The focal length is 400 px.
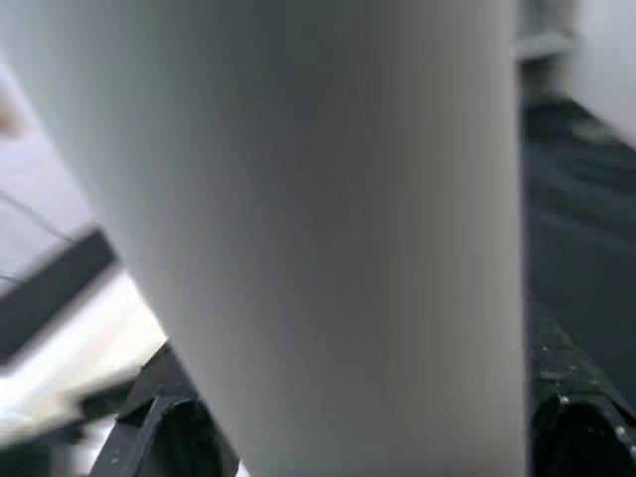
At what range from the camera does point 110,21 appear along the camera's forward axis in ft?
0.12

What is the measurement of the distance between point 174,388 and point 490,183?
0.184 feet

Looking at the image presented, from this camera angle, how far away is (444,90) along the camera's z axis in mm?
40

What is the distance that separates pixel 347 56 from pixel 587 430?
62 millimetres

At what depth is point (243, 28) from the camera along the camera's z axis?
37 millimetres

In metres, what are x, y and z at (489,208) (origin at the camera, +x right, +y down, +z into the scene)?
(0.020, -0.003, 0.047)

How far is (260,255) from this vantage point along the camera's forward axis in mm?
46

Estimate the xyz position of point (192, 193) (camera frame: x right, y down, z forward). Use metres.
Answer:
(-0.014, -0.004, 0.044)

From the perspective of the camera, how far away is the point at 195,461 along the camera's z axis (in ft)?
0.21

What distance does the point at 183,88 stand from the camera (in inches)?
1.56

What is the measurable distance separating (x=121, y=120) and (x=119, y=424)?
4.7cm

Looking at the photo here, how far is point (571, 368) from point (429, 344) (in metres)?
0.03

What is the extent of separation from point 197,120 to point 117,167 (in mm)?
12

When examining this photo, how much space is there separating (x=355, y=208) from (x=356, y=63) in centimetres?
1.4

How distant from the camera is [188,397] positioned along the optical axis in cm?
6.3

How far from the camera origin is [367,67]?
3.8 centimetres

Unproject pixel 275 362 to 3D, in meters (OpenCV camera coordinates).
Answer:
(-0.006, 0.017, 0.054)

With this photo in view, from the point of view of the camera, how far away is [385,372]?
53 mm
